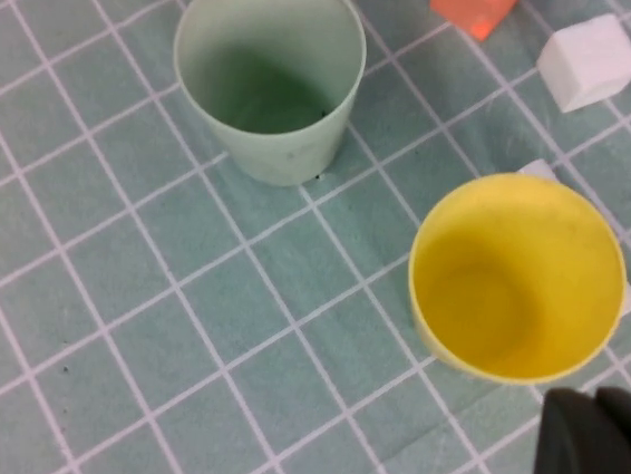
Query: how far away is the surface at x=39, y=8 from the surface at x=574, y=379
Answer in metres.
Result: ~0.34 m.
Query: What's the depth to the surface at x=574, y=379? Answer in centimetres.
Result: ~32 cm.
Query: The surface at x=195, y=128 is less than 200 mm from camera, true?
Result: No.
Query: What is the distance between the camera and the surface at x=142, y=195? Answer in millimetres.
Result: ~352 mm.
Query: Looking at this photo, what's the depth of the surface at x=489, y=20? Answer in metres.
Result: ~0.36 m.
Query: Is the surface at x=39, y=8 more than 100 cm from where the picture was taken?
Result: No.
